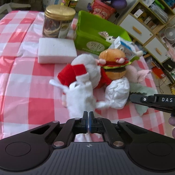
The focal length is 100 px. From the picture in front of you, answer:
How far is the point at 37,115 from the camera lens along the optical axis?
0.173 m

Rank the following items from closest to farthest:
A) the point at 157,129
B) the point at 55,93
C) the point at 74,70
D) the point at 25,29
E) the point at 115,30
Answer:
the point at 74,70
the point at 55,93
the point at 25,29
the point at 157,129
the point at 115,30

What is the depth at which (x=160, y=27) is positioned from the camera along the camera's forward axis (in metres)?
0.722

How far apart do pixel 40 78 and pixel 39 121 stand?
94mm

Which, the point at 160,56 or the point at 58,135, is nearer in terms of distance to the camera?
the point at 58,135

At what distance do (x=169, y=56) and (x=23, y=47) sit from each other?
141.0cm

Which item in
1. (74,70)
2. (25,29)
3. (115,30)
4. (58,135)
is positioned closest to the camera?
(58,135)

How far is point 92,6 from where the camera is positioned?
2.701 feet

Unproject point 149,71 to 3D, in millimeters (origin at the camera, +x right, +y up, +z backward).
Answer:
(191, 51, -268)

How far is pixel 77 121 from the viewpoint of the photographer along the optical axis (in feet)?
0.326

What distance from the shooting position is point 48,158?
0.141 ft

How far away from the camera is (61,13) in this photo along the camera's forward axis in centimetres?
18.4

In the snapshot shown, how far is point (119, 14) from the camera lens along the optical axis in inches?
37.08

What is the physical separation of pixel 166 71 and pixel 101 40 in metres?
1.349

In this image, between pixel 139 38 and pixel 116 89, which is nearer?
pixel 116 89

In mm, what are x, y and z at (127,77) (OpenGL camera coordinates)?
(110, 27, -262)

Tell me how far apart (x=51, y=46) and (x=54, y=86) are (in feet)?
0.319

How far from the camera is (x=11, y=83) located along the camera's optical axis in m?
0.174

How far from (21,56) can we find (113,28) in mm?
403

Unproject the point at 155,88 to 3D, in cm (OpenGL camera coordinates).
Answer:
(34.2, -0.2, -42.2)

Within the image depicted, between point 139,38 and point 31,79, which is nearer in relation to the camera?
point 31,79

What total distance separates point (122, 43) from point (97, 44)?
79 millimetres

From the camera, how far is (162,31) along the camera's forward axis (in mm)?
870
